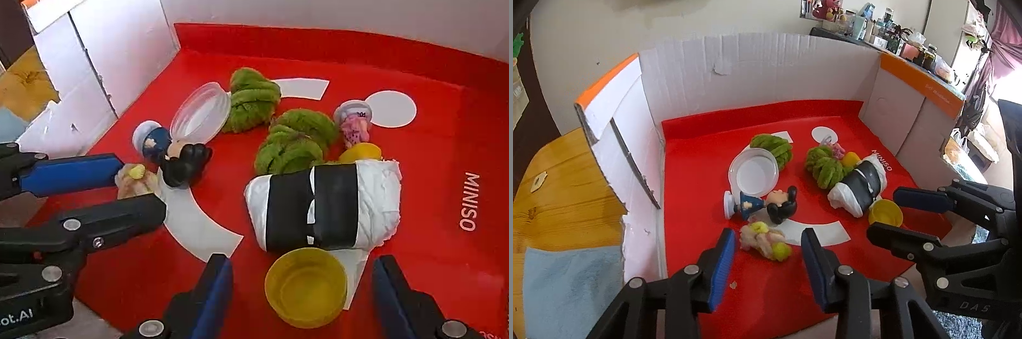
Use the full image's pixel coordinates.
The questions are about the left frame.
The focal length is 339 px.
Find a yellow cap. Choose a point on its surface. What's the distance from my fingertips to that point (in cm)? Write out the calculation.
Where the fingertips would meet: at (303, 270), depth: about 12.9 cm
Yellow cap: at (305, 287), depth: about 12.5 cm
Ahead = object depth - fingertip depth = 12.5 - 12.9 = -0.4 cm
Right of the fingertips: about 0.1 cm
Down from the fingertips: about 0.6 cm
Straight-line distance = sqrt(ahead^2 + right^2 + down^2) = sqrt((-0.4)^2 + 0.1^2 + 0.6^2) = 0.7 cm
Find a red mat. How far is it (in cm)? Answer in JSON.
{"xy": [412, 184], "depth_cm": 15.8}
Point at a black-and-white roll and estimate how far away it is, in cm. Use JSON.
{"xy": [324, 205], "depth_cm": 13.1}
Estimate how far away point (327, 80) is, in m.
0.216
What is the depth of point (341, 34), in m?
0.205
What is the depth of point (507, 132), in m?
0.170
